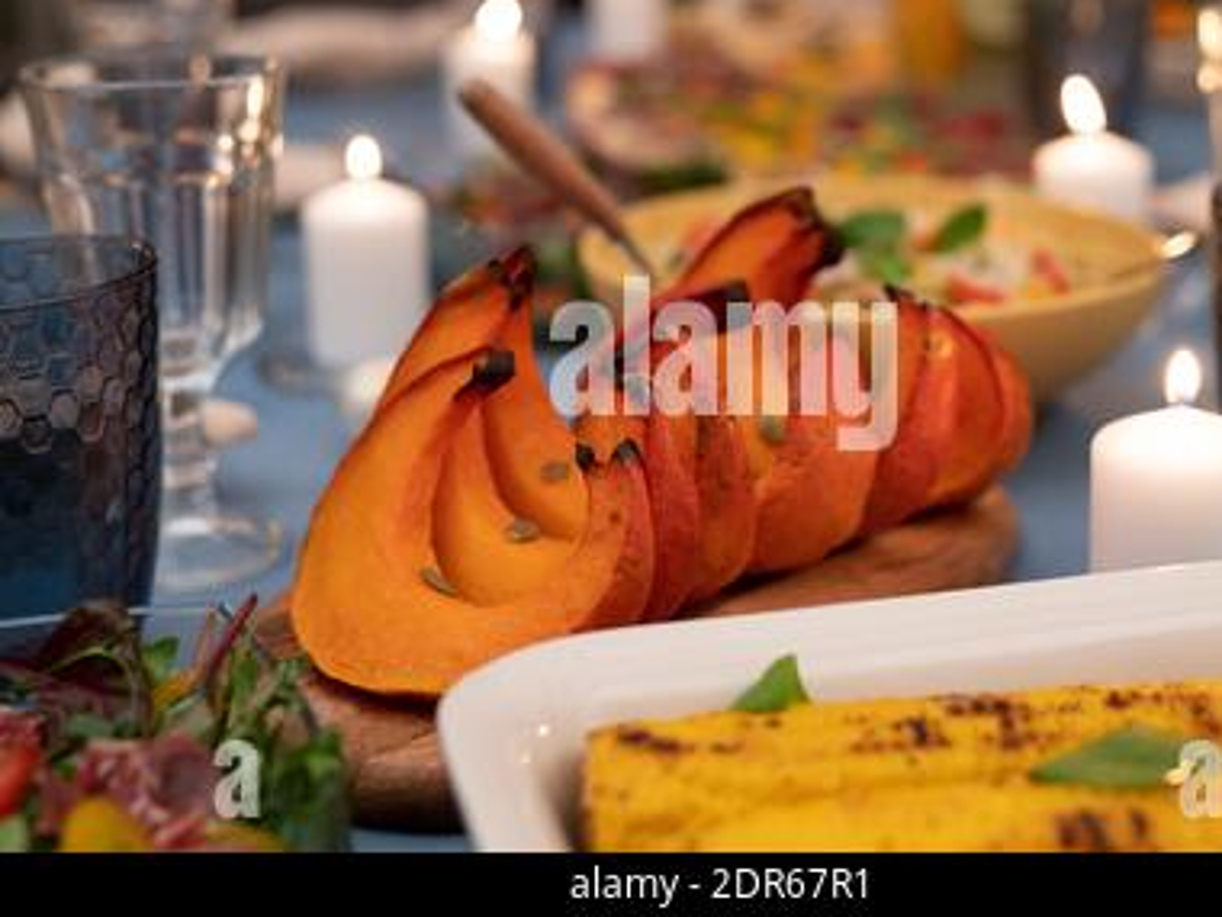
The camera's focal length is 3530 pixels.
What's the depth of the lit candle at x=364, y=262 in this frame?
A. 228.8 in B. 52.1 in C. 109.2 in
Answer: B. 52.1 in
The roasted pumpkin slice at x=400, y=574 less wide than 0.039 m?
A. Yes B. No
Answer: B. No
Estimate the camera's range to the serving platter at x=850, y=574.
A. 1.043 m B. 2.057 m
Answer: A. 1.043 m
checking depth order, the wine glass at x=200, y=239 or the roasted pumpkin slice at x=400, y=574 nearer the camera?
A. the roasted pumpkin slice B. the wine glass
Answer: A. the roasted pumpkin slice
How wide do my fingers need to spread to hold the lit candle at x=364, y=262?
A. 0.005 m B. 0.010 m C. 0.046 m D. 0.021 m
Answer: C. 0.046 m
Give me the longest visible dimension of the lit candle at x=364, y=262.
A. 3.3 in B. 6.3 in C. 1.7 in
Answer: A. 3.3 in
